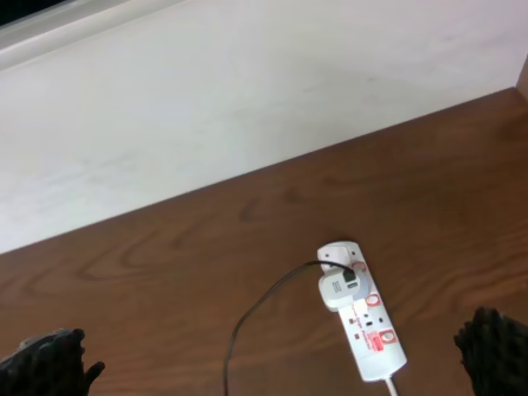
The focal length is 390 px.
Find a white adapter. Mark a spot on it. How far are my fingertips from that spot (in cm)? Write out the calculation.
Where the fingertips would meet: at (260, 353), depth ≈ 9.5 cm
White adapter: at (351, 294), depth ≈ 54.2 cm
Forward = object depth - fingertip depth = 54.2 - 9.5 = 44.7 cm
Right of the fingertips ≈ 12.7 cm
Down from the fingertips ≈ 8.2 cm
Distance = sqrt(forward^2 + right^2 + down^2) = sqrt(44.7^2 + 12.7^2 + 8.2^2) = 47.2 cm
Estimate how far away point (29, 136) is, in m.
0.586
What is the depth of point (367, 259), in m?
0.622
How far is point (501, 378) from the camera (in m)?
0.079
